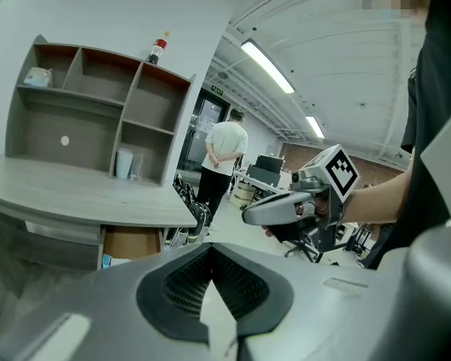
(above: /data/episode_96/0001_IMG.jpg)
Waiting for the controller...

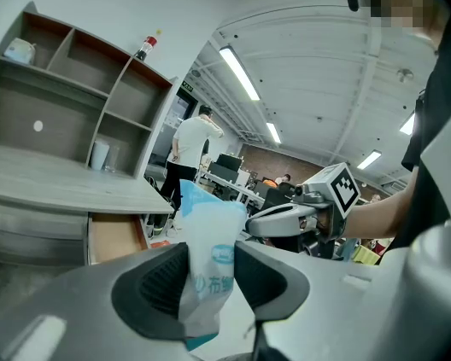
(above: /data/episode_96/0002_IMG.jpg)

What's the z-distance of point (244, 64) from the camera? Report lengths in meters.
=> 1.98 meters.
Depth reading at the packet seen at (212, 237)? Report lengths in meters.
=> The packet seen at (212, 237) sits about 0.10 meters away.
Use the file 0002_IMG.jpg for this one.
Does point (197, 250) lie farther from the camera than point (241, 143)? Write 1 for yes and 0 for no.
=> 0
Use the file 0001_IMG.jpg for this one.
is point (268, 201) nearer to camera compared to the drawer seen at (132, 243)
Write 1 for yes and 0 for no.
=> 1
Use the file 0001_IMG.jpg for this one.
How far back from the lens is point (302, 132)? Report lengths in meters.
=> Somewhere near 4.34 meters.
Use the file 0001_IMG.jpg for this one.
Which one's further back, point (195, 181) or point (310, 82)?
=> Point (195, 181) is deeper.
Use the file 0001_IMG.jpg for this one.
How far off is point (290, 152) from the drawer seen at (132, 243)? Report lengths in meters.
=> That's roughly 6.06 meters.
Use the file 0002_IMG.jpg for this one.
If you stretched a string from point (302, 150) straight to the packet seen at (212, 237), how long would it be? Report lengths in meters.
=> Close to 5.79 meters.
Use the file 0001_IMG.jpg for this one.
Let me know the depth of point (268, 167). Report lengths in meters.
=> About 2.63 meters from the camera.
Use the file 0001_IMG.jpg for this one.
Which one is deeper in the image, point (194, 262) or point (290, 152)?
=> Point (290, 152) is deeper.
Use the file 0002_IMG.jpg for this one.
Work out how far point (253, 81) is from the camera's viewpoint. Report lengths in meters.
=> 2.38 meters from the camera.
